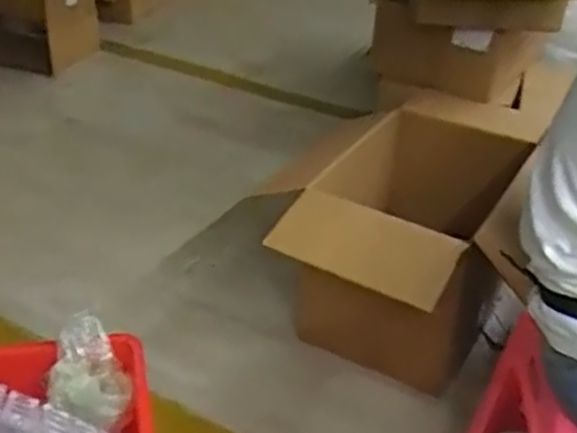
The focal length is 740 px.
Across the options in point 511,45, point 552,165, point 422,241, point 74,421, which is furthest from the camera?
point 511,45

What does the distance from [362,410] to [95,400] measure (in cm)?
62.6

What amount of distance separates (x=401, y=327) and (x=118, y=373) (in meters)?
0.655

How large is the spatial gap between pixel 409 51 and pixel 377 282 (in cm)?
86.0

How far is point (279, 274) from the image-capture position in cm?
176.0

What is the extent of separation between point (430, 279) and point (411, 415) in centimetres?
39.5

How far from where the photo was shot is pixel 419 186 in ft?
5.658

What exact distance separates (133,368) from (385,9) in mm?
1187

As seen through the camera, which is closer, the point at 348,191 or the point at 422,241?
the point at 422,241

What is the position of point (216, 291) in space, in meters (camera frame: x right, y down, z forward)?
(-0.179, 0.186, 1.824)

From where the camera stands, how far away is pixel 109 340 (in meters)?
1.188

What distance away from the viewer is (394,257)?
1.319 m

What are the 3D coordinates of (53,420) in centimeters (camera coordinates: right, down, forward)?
(-34.5, 30.0, 108.6)

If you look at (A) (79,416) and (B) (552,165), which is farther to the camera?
(A) (79,416)

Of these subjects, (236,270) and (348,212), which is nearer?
(348,212)

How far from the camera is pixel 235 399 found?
161.4 cm

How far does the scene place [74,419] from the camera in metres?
1.101

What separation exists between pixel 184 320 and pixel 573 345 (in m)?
1.097

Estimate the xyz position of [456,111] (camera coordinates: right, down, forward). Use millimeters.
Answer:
(449, -282, 1960)

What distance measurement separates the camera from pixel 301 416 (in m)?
1.580

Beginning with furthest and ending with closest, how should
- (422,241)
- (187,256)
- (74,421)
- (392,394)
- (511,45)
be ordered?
(187,256) > (511,45) > (392,394) > (422,241) > (74,421)

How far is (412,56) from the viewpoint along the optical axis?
1955 millimetres

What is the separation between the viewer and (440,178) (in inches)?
67.88
